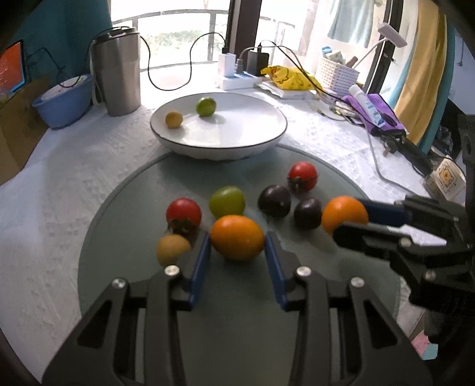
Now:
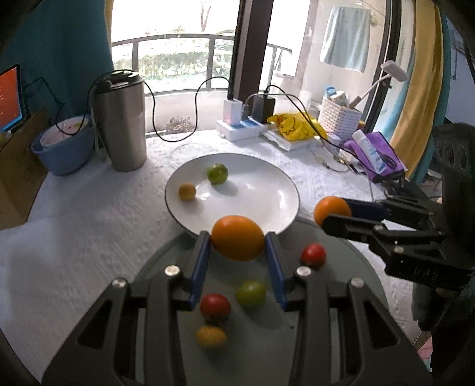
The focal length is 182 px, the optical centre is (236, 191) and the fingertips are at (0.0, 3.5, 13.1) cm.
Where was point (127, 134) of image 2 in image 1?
[122, 79]
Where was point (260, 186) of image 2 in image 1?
[249, 118]
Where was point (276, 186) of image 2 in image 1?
[264, 118]
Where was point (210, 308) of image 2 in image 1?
[176, 212]
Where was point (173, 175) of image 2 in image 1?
[161, 107]
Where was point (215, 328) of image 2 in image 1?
[178, 236]
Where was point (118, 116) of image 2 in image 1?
[114, 63]
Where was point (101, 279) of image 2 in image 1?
[79, 200]
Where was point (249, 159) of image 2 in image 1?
[239, 97]
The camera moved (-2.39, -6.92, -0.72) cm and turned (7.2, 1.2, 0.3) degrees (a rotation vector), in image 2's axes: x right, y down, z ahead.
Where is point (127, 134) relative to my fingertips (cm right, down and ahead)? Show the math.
Same point in image 1: (122, 79)
Lens distortion: too large to triangulate
Depth by eye ≈ 24.4 cm
Right of the camera ≈ -17.4 cm
Down from the camera ≈ -9.1 cm
From the fingertips = (right, down, depth) - fingertips = (-17.4, -9.1, 24.4) - (0.0, 3.5, 13.1) = (-17.4, -12.6, 11.3) cm
Between the fingers? no
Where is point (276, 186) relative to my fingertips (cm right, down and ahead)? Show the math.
Same point in image 1: (264, 118)
Lens distortion: too large to triangulate
Depth by eye ≈ 27.4 cm
Right of the camera = (x - centre x) × depth / focal length = (276 - 236) × 27.4 / 182 = 6.0 cm
Down from the camera = (y - centre y) × depth / focal length = (186 - 191) × 27.4 / 182 = -0.8 cm
From the fingertips = (right, down, depth) - fingertips = (6.0, -0.8, 27.4) - (0.0, 3.5, 13.1) = (6.0, -4.3, 14.3) cm
Between the fingers? no
